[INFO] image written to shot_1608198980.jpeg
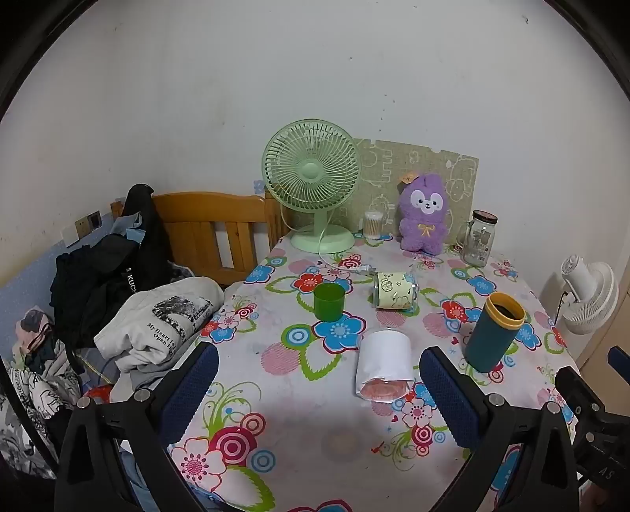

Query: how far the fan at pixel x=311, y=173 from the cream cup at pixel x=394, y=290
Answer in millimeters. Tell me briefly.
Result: About 286 millimeters.
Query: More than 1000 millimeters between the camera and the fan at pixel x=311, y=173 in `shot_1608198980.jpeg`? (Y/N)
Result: N
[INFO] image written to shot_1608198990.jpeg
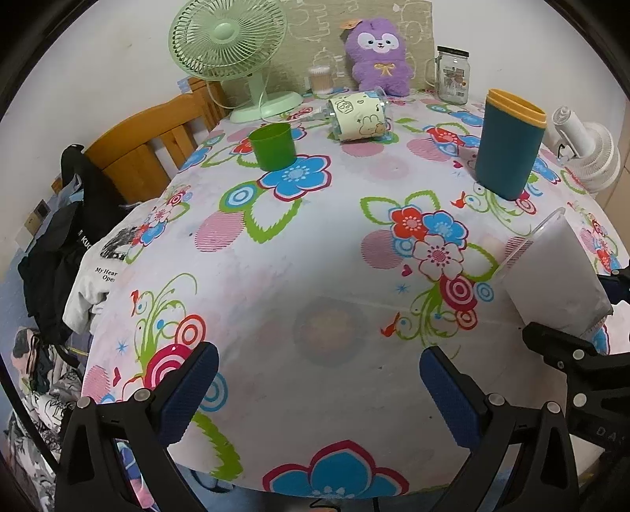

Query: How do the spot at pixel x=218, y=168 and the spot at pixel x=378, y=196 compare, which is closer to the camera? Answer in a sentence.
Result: The closer one is the spot at pixel x=378, y=196.
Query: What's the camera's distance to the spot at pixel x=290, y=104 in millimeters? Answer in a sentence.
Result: I'd estimate 423 millimeters.
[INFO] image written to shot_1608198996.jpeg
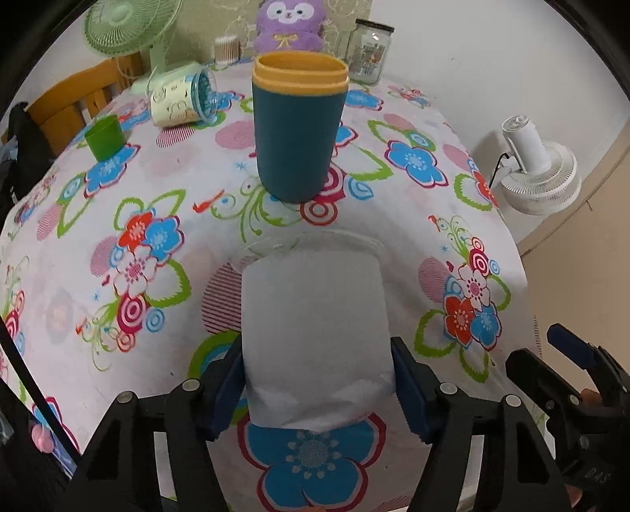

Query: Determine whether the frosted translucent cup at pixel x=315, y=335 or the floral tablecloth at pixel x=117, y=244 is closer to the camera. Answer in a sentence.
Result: The frosted translucent cup is in front.
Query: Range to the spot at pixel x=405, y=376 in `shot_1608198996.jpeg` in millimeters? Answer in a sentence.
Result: The spot at pixel x=405, y=376 in `shot_1608198996.jpeg` sits about 84 millimeters away.
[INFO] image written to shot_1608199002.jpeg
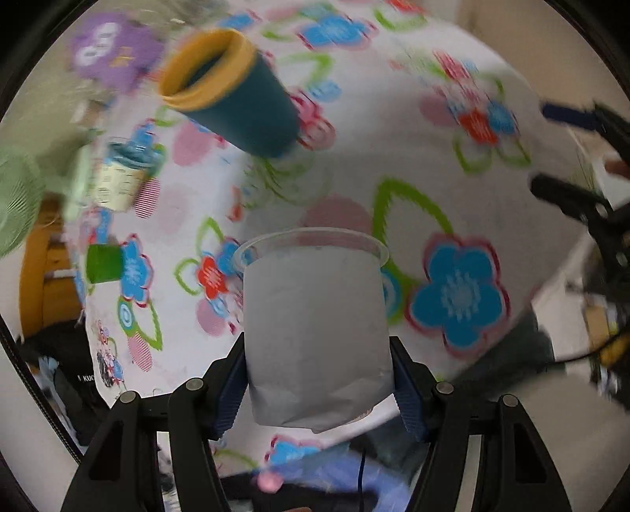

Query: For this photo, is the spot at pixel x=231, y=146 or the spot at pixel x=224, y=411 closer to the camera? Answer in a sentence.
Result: The spot at pixel x=224, y=411 is nearer.
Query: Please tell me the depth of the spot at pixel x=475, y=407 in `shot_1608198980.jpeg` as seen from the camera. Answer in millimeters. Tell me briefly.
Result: Depth: 57 millimeters.
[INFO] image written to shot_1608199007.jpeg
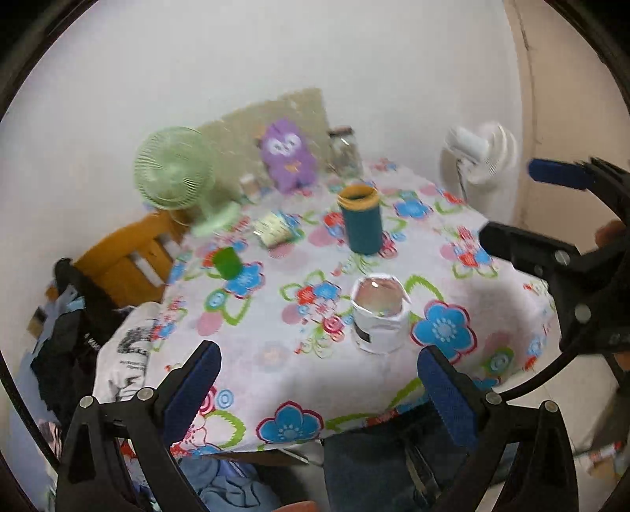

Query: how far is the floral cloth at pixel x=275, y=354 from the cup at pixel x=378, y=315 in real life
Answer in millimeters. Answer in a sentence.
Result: The distance is about 157 millimeters.
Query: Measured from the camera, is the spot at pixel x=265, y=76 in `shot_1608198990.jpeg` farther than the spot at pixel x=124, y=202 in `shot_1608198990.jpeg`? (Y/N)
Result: N
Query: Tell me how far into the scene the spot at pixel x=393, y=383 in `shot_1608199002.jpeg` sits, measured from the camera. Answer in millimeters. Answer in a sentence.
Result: The depth is 89 millimeters.
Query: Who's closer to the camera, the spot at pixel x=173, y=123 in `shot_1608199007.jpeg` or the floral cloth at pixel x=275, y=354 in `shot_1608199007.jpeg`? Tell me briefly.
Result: Going with the floral cloth at pixel x=275, y=354 in `shot_1608199007.jpeg`.
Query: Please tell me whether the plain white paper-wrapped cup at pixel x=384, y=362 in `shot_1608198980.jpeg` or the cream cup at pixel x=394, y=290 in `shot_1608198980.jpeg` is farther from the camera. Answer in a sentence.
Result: The cream cup is further away.
